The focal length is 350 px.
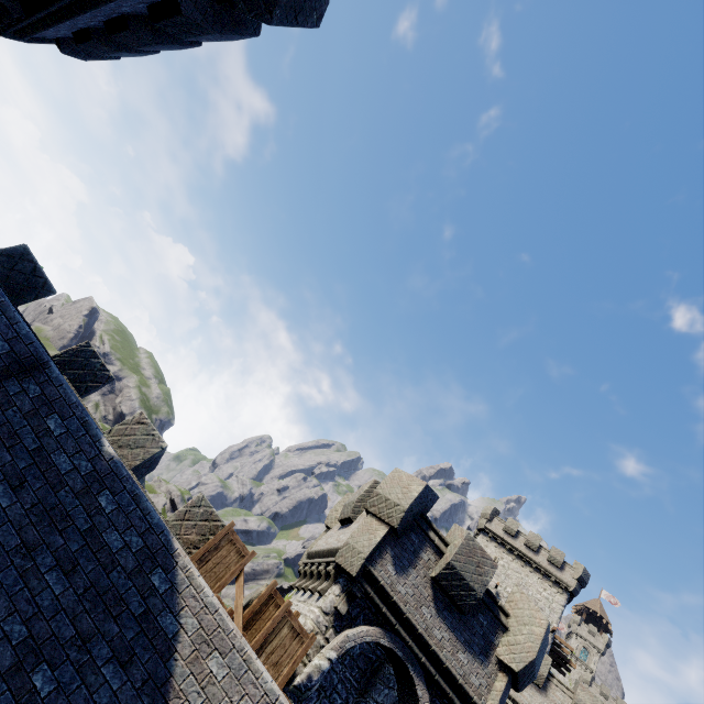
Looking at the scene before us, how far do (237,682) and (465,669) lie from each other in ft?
26.0

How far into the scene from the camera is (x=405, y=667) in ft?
31.8

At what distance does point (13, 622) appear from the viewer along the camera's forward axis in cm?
463

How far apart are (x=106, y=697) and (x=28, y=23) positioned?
48.6 ft

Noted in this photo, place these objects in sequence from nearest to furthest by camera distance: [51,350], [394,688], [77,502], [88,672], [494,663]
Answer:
[88,672] < [77,502] < [494,663] < [394,688] < [51,350]

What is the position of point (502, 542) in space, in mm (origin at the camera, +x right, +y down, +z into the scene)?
(17516, 22264, 41062)

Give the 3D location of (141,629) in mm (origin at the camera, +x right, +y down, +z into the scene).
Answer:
(-2995, 3948, 5004)

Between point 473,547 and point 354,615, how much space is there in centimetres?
414

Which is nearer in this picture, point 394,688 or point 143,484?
point 394,688

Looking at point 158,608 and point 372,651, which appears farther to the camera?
point 372,651

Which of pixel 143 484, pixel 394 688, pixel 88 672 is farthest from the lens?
pixel 143 484

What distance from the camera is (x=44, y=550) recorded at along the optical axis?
507cm

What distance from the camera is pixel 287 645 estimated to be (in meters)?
8.57

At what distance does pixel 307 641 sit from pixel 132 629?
5404 millimetres

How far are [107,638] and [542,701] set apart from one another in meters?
29.0

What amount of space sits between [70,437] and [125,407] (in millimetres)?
82436

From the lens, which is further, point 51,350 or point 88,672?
point 51,350

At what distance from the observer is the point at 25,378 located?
6035 millimetres

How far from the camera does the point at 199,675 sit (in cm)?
497

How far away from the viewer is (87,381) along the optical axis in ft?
33.5

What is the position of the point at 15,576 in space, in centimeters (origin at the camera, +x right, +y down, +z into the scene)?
(-462, 309, 484)

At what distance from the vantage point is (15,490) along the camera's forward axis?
528cm

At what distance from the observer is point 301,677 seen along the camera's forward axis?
8.77m
